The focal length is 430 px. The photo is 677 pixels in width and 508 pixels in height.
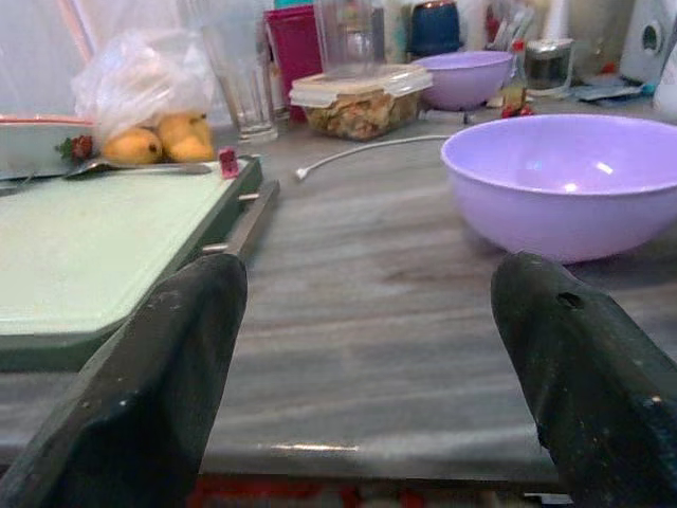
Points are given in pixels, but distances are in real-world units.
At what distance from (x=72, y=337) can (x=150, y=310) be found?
19.5cm

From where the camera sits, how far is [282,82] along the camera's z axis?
63.6cm

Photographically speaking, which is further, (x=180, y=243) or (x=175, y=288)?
(x=180, y=243)

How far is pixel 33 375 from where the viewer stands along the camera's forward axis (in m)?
0.233

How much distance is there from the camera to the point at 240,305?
0.326ft

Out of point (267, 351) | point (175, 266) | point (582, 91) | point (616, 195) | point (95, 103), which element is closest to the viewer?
point (616, 195)

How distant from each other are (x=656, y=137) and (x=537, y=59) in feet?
1.358

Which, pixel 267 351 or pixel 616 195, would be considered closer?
pixel 616 195

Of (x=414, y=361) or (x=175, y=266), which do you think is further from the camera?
(x=175, y=266)

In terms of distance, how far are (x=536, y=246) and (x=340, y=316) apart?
114 millimetres

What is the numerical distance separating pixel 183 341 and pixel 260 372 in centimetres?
15.8

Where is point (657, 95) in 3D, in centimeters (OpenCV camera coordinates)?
(37.5, -18.5, 50.3)

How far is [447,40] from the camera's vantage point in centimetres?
66.9

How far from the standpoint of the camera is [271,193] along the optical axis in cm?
38.0

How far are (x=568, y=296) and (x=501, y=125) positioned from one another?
0.872ft

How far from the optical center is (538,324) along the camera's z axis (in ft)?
0.259

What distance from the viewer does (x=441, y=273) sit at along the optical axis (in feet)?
0.877

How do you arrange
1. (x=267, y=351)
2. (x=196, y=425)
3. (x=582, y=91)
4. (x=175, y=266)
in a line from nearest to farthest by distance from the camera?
(x=196, y=425), (x=267, y=351), (x=175, y=266), (x=582, y=91)

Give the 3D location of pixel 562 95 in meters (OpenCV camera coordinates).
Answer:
(0.308, -0.218, 0.591)

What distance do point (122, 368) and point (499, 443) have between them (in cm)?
15.5

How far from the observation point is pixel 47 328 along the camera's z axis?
23.4 centimetres

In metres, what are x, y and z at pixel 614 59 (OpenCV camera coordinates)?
(0.425, -0.299, 0.661)

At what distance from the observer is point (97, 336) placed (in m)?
0.222
